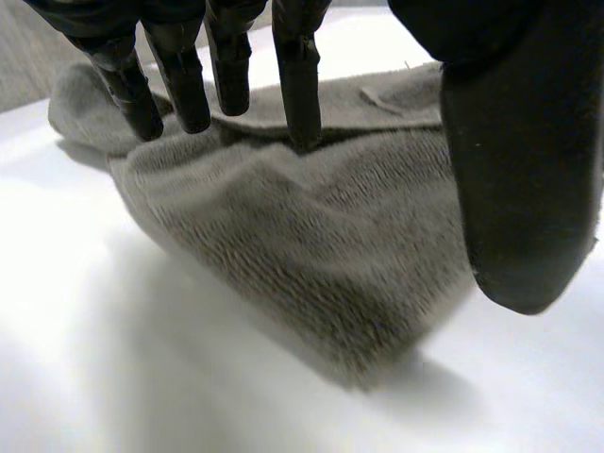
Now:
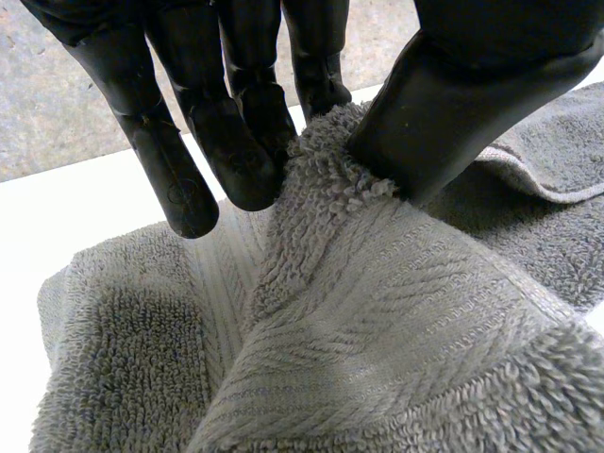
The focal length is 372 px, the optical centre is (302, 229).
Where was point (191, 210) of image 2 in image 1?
moved
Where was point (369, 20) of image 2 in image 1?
out of view
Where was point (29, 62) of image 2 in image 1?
out of view
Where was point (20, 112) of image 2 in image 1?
out of view
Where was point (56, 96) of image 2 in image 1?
out of view
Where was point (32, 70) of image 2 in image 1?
out of view
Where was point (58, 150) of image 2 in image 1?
out of view
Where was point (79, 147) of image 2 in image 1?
out of view
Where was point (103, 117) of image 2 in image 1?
out of view
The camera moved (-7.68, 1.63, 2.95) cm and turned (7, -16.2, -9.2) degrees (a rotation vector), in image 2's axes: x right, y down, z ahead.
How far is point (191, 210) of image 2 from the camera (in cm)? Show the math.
Same point in image 1: it moved, so can't triangulate
Depth by eye ≈ 10.2 cm
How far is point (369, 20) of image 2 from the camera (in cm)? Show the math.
Same point in image 1: out of view, so can't triangulate
Depth by eye ≈ 68.6 cm
